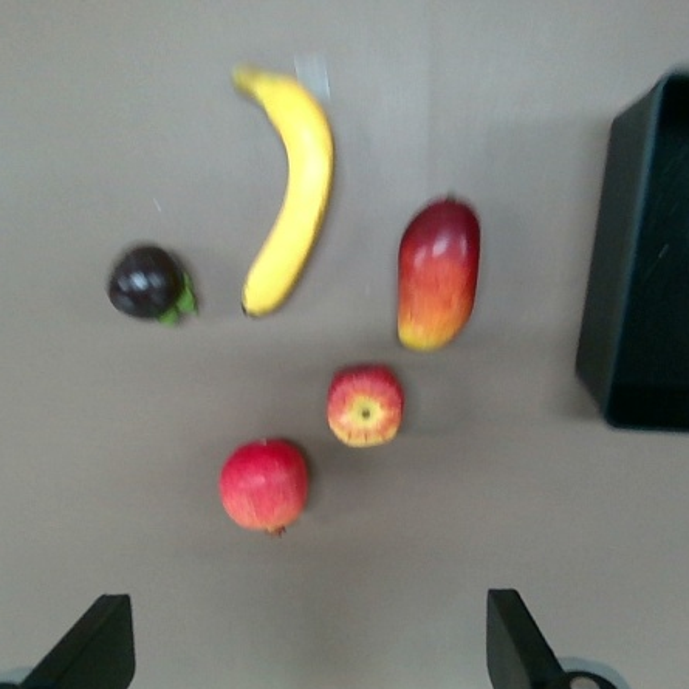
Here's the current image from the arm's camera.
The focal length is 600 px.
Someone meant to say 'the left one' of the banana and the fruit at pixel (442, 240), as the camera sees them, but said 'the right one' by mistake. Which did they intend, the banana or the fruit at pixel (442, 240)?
the banana

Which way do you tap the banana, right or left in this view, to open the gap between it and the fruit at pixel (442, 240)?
left

